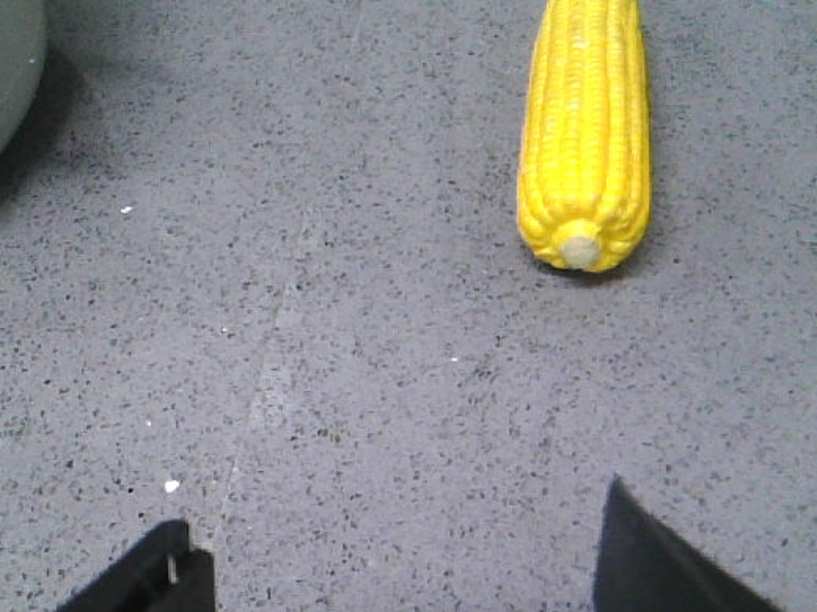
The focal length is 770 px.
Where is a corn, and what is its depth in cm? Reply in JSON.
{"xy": [583, 163], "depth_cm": 27.9}
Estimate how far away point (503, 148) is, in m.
0.349
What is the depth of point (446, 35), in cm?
39.0
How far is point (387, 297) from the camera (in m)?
0.312
